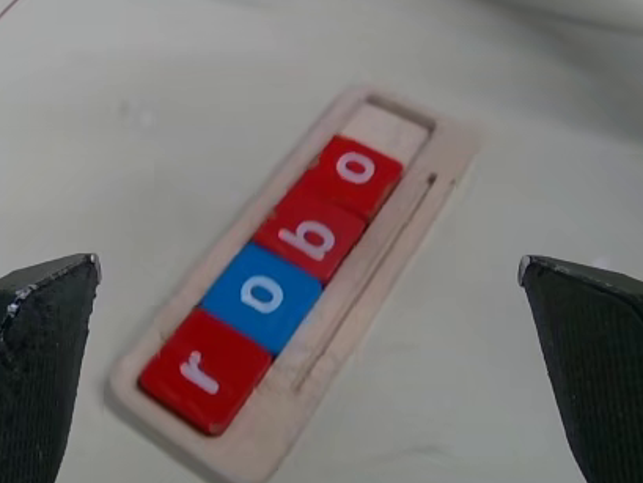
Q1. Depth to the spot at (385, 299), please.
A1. 21.7 centimetres

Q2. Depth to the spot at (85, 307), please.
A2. 9.5 centimetres

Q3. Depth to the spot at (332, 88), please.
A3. 26.7 centimetres

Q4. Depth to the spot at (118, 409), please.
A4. 18.2 centimetres

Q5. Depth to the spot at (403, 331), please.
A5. 21.1 centimetres

